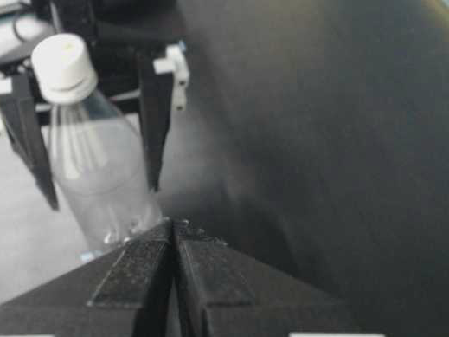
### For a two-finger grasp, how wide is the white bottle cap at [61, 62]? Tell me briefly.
Just about 1.4 in.

